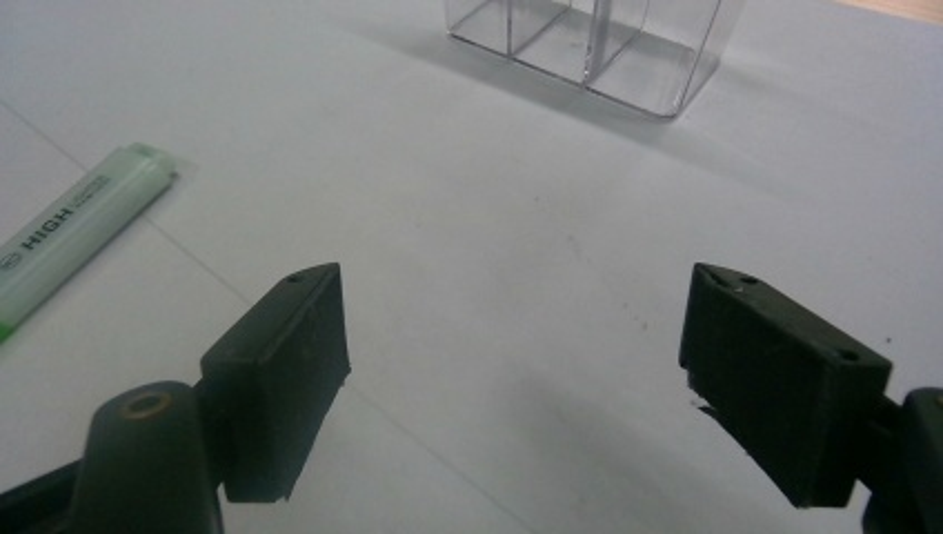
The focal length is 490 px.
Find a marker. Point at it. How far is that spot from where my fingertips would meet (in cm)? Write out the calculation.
Where the fingertips would meet: at (508, 294), depth ≈ 11.2 cm
Marker: at (63, 236), depth ≈ 17.3 cm
Forward = object depth − fingertip depth = 17.3 − 11.2 = 6.1 cm
Right of the fingertips ≈ -15.6 cm
Down from the fingertips ≈ -1.7 cm
Distance = √(forward² + right² + down²) = √(6.1² + (-15.6)² + (-1.7)²) = 16.8 cm
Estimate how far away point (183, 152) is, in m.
0.21
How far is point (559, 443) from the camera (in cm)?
13.7
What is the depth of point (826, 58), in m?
0.23
